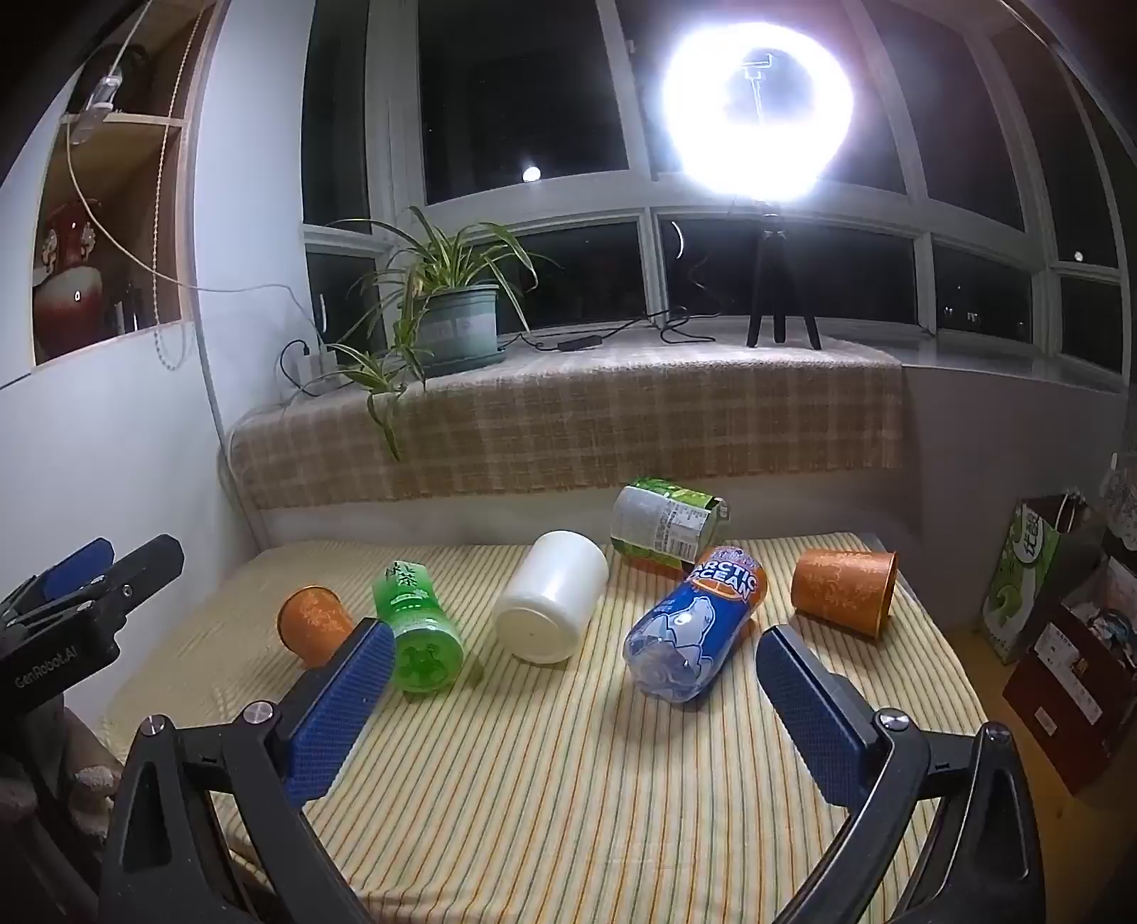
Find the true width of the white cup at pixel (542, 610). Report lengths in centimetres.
6.8cm.
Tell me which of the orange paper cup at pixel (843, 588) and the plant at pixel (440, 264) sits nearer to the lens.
The orange paper cup.
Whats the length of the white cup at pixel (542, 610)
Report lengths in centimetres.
11.5cm.
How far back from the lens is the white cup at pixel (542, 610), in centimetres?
30.6cm.
